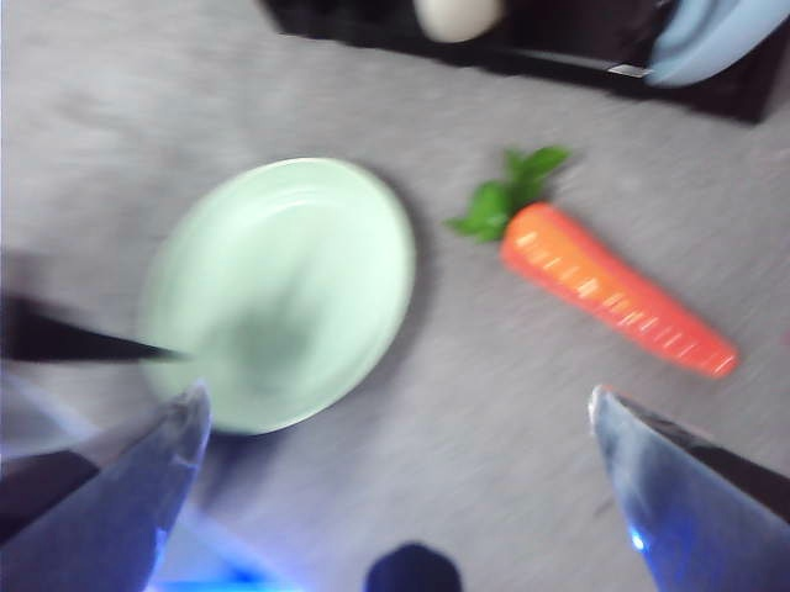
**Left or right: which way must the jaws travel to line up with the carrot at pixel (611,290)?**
right

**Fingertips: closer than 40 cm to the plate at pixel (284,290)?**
Yes

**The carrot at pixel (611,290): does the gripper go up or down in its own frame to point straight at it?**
down

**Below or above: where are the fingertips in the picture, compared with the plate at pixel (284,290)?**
Below

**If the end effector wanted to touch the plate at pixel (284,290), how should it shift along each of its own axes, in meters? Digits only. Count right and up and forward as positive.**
(-0.087, -0.071, 0.262)

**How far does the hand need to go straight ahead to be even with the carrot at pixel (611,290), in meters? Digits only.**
0.172

